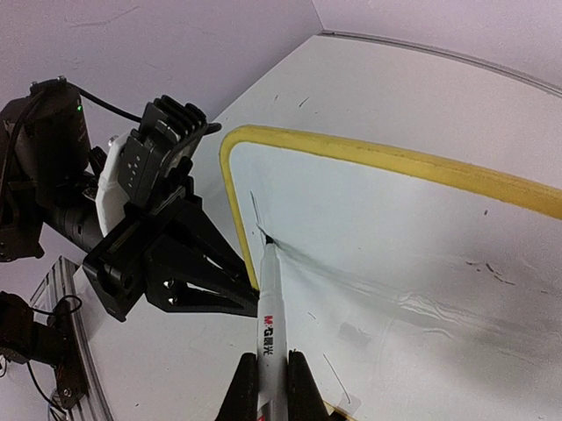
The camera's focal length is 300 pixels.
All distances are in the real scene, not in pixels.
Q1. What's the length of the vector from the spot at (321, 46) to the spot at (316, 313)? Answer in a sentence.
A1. The distance is about 55.0cm.

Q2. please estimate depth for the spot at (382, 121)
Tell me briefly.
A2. Approximately 36.6cm.

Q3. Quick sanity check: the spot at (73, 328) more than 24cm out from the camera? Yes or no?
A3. Yes

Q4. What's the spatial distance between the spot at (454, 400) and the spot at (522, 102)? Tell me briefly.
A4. Around 37.3cm, point to point.

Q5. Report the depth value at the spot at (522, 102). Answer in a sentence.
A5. I'd estimate 28.2cm.

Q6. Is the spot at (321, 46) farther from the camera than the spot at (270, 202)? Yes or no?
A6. Yes

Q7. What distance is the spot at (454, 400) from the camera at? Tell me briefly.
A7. Approximately 10.6cm.

